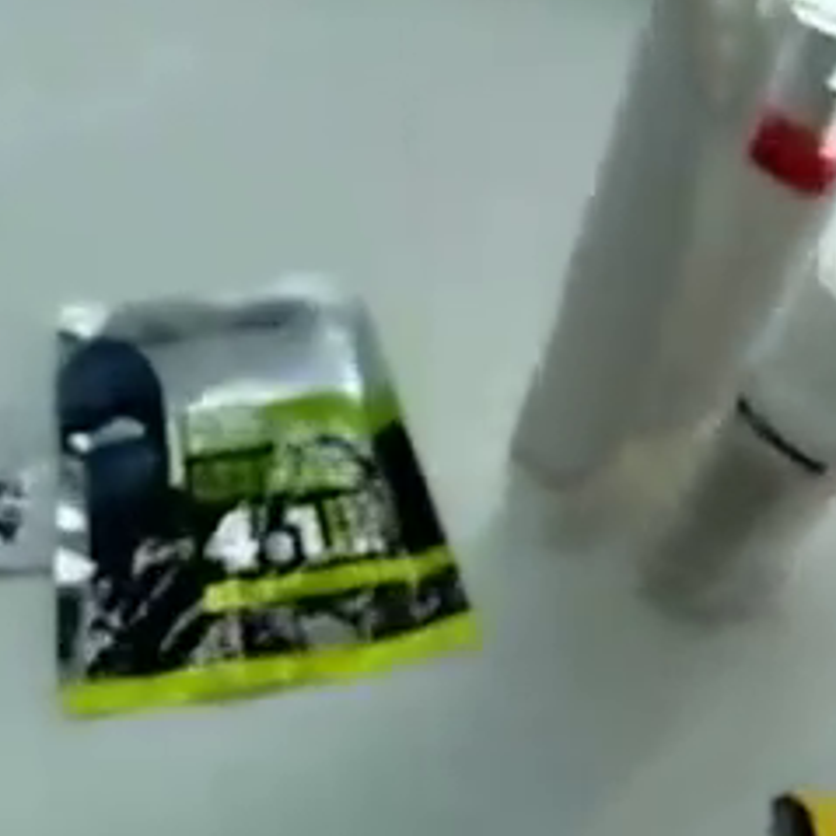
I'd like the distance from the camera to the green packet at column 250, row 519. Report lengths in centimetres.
22.8 centimetres.
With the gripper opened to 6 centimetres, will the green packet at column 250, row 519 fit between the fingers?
No.
